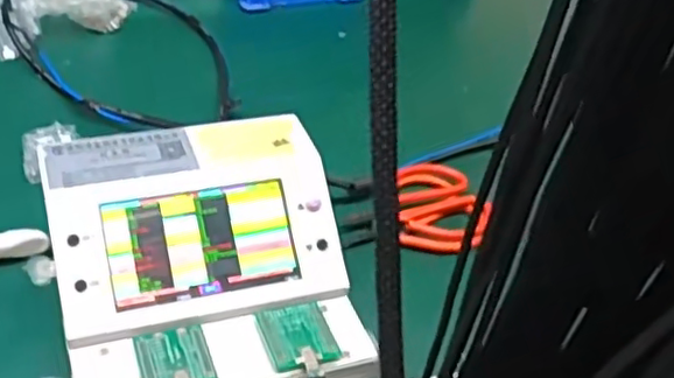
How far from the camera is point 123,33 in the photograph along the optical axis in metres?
0.68

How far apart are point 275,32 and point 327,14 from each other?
58 mm

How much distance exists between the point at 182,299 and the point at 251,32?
0.41m

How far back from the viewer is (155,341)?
15.16 inches

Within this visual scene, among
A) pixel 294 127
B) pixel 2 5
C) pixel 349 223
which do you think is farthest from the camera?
pixel 2 5

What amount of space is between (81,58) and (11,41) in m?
0.07

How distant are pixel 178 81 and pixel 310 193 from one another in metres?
0.32

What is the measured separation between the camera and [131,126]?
56.3cm

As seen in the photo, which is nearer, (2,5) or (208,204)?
(208,204)

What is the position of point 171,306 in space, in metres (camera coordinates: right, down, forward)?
(-0.095, 0.067, 0.396)

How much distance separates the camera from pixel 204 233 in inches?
16.27

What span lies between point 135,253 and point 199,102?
1.110ft

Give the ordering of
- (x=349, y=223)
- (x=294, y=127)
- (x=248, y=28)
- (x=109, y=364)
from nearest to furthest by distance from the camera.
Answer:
(x=109, y=364) < (x=294, y=127) < (x=349, y=223) < (x=248, y=28)

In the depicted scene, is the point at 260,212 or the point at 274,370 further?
the point at 260,212

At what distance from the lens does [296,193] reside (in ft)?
1.44

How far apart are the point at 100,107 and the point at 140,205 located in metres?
0.19

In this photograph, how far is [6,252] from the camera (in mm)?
434

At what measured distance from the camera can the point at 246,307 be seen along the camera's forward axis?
0.41 m

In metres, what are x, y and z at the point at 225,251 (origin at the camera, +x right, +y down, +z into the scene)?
(-0.067, 0.037, 0.416)

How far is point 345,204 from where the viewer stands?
1.792ft

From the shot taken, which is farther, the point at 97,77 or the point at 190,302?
the point at 97,77

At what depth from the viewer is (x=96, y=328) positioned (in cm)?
37.8

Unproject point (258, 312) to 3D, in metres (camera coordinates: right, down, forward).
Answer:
(-0.047, 0.072, 0.413)
